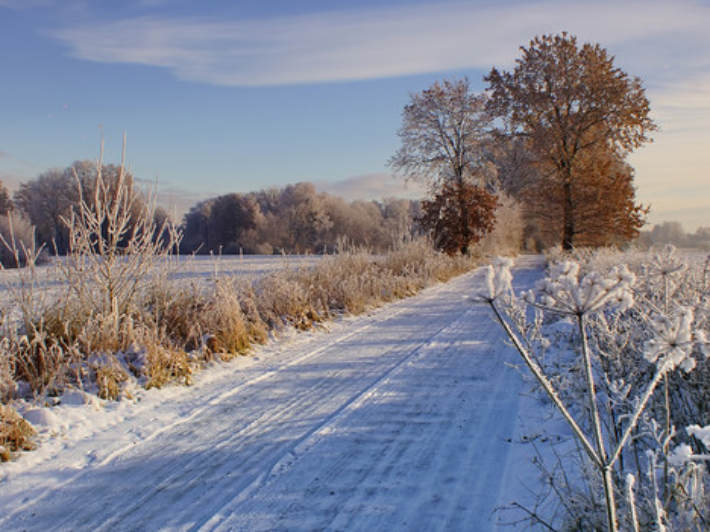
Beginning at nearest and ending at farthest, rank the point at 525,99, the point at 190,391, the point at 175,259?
the point at 190,391
the point at 175,259
the point at 525,99

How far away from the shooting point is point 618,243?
2410 centimetres

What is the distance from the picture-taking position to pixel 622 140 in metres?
20.4

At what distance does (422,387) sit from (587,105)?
1812 cm

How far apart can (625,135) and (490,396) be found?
18.5 m

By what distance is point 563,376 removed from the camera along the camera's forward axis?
15.8 ft

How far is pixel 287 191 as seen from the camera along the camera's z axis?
57.7 meters

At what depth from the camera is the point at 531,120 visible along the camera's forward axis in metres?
21.3

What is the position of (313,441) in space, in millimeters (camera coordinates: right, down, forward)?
(-327, 1371, 4087)

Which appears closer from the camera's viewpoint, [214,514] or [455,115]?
[214,514]

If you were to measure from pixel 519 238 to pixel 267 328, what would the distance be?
34753 millimetres

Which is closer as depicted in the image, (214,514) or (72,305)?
(214,514)

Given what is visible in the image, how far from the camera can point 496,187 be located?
1280 inches

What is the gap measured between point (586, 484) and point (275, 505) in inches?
71.5

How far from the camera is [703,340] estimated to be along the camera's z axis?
4.97 ft

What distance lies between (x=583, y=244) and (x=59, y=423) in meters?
20.7

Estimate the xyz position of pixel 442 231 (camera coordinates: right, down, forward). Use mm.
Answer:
(3453, -1370, 21476)

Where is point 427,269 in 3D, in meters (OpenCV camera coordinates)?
(2.14, 0.11, 16.10)

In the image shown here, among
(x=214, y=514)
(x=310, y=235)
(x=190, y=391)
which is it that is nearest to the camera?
(x=214, y=514)

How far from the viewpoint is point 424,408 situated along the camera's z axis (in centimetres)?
484

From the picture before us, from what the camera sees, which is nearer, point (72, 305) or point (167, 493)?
point (167, 493)

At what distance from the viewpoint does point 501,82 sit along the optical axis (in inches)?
868

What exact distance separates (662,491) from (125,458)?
11.4ft
